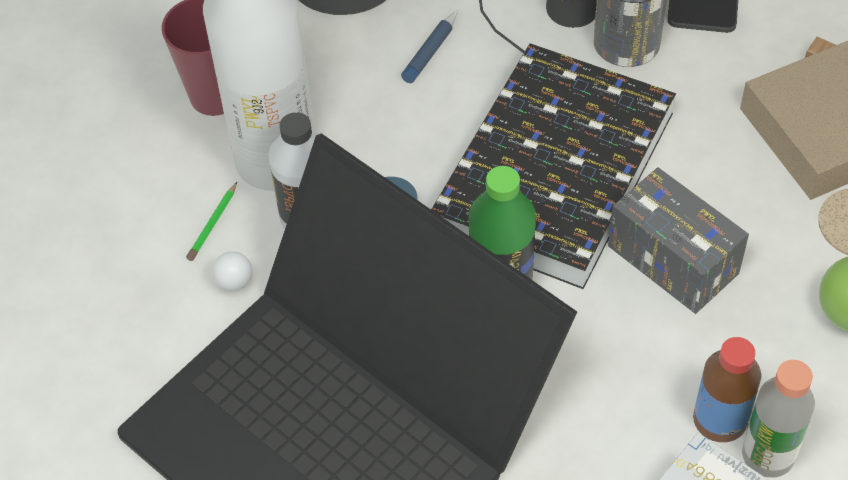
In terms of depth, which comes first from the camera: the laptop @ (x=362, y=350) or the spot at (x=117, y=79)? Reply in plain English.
The nearer one is the laptop @ (x=362, y=350).
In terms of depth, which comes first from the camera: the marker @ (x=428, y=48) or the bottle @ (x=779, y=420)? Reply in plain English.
The nearer one is the bottle.
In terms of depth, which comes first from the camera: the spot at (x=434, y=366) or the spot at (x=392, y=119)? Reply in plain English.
The nearer one is the spot at (x=434, y=366).
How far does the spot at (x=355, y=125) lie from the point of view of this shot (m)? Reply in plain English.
Close to 1.69 m.
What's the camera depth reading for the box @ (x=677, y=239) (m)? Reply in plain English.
The camera is 1.51 m from the box @ (x=677, y=239).
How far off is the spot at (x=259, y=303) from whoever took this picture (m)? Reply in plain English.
Maybe 1.55 m.
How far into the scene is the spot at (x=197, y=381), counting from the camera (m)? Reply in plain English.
Close to 1.50 m.
